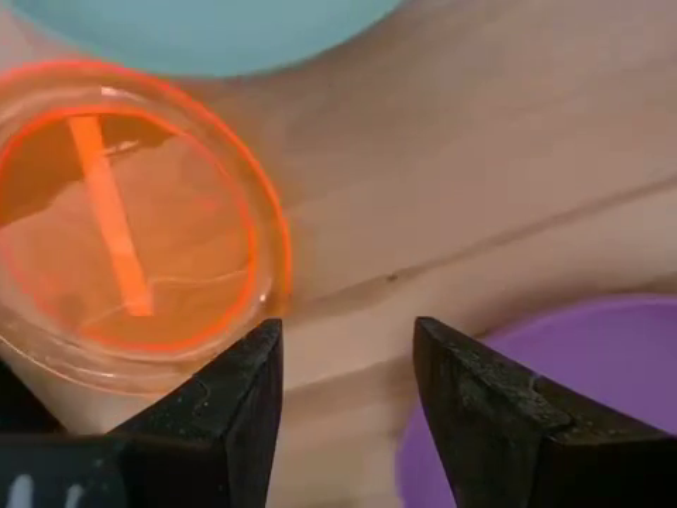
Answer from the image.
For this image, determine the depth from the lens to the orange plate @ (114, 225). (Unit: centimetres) about 19.4cm
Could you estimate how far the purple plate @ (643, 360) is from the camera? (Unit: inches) about 9.2in
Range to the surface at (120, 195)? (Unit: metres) about 0.187m
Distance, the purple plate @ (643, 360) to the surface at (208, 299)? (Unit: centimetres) about 21.6cm
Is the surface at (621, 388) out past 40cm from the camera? no
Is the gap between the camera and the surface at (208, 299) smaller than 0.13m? no
